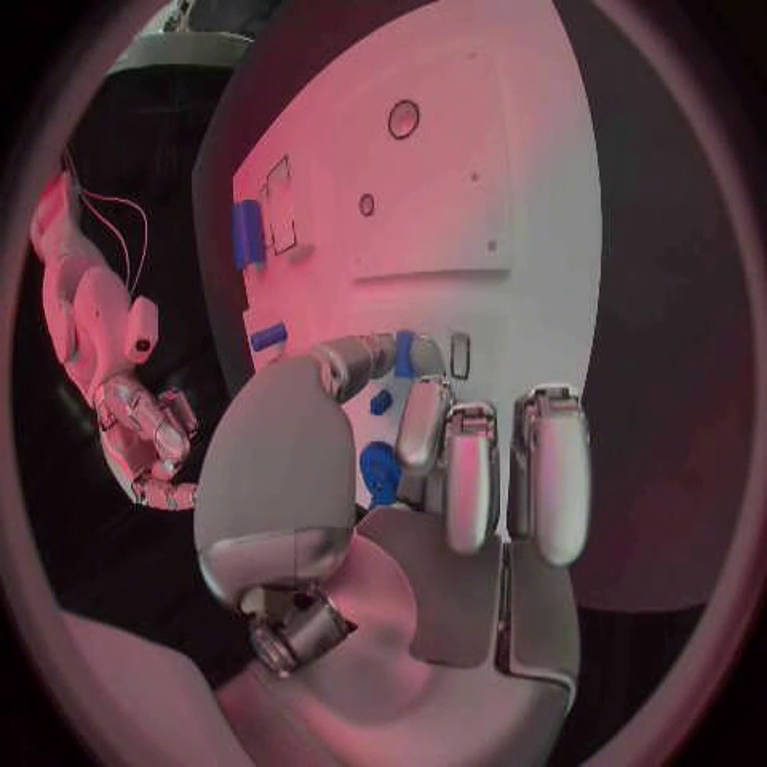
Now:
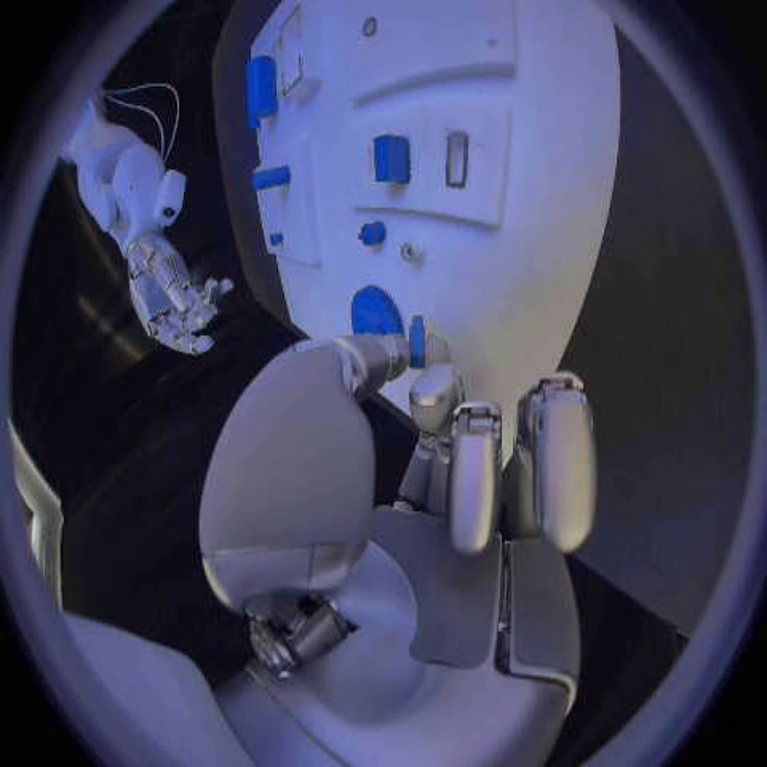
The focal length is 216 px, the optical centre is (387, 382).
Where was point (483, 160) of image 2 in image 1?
[484, 357]
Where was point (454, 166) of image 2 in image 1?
[458, 363]
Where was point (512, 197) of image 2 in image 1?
[509, 386]
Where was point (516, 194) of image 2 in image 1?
[513, 383]
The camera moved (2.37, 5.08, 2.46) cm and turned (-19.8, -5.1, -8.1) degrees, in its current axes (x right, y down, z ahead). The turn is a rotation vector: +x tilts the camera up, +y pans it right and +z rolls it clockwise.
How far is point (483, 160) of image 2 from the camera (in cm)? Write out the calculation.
In image 1: (484, 357)
Lens distortion: too large to triangulate
Depth by eye ≈ 8.6 cm
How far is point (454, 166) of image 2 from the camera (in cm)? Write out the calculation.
In image 1: (458, 363)
Lens distortion: too large to triangulate
Depth by eye ≈ 9.7 cm
